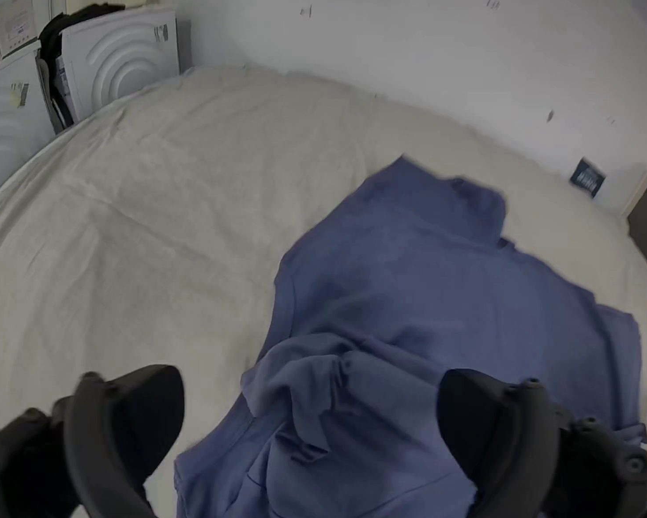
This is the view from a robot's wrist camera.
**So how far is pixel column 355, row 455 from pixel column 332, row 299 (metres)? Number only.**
0.124

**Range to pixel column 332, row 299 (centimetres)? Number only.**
21.0

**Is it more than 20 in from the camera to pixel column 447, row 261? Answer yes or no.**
No

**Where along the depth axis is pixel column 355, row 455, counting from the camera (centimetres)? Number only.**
13.4

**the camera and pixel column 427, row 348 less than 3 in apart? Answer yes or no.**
No

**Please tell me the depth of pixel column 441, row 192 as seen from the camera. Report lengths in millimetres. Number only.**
310

